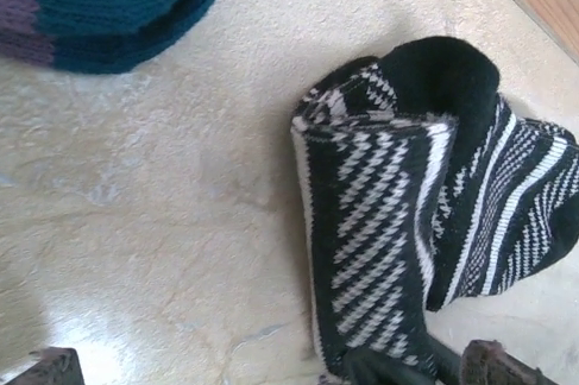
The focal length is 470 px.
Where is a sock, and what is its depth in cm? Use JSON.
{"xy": [372, 163], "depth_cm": 11.4}
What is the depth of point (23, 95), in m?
0.10
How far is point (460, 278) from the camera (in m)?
0.17
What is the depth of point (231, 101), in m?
0.13
